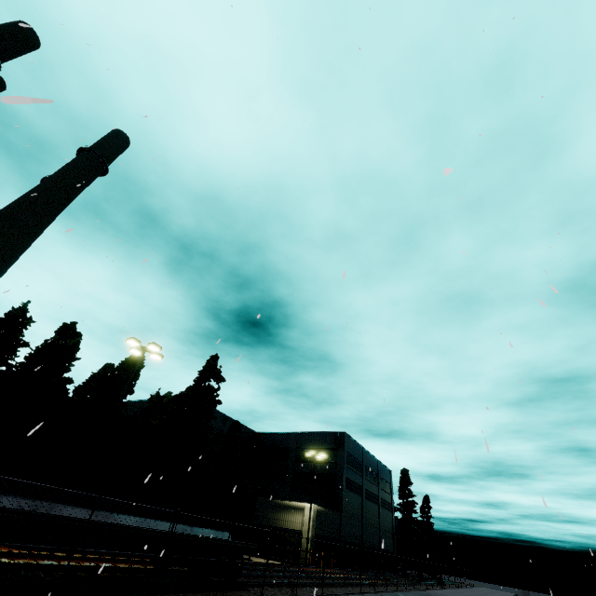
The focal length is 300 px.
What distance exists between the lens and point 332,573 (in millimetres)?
25609

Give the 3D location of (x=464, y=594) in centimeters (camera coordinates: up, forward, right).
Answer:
(-2975, 2989, 1667)

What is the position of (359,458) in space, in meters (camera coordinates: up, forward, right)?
(-25.49, 47.28, 9.83)

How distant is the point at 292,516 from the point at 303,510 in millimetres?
1355

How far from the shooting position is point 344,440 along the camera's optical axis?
43.1 m

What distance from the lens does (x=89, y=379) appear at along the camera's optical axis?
39.9 meters

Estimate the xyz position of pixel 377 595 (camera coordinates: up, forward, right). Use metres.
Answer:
(-17.66, 17.69, 4.73)

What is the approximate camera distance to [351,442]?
150ft

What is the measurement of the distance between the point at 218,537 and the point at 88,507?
5.38 m

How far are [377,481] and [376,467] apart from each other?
89.3 inches

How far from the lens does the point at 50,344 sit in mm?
30609

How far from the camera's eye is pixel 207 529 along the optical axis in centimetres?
1125

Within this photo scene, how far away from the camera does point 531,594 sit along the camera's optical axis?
262ft

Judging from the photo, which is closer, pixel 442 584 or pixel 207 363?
pixel 207 363

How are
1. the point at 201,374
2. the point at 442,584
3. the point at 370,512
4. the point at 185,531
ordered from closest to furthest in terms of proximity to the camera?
1. the point at 185,531
2. the point at 201,374
3. the point at 442,584
4. the point at 370,512

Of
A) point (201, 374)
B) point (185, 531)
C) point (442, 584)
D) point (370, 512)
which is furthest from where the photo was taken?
point (370, 512)

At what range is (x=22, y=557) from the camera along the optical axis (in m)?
10.1

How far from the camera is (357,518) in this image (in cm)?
4181

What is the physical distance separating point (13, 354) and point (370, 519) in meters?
52.3

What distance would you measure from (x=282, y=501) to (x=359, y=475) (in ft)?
54.1

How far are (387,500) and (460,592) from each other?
2384 centimetres

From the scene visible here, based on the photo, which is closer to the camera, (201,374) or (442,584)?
(201,374)
